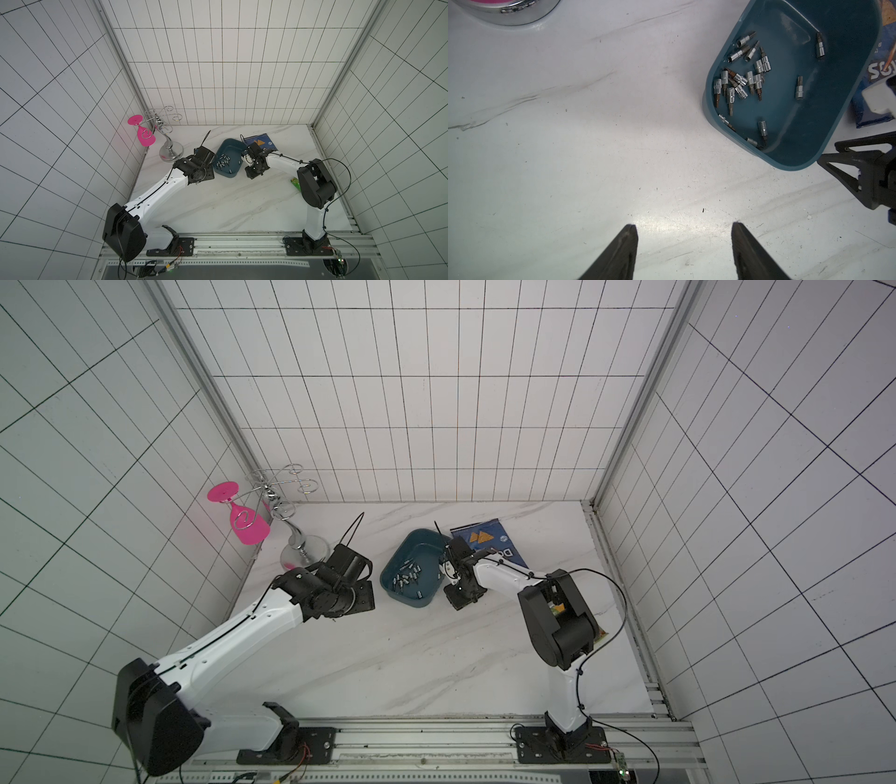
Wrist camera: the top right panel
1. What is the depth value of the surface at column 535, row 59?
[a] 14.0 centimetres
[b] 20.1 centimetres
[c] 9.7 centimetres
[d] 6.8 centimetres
[b]
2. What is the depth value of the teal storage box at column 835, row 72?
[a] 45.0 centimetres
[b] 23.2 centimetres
[b]
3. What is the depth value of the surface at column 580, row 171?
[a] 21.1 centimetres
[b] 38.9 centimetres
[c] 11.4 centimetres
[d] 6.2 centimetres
[a]
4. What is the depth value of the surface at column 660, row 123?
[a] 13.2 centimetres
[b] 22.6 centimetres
[b]
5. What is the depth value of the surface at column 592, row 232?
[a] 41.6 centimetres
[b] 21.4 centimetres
[b]
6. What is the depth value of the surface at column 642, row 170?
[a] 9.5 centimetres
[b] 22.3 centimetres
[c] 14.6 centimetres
[b]
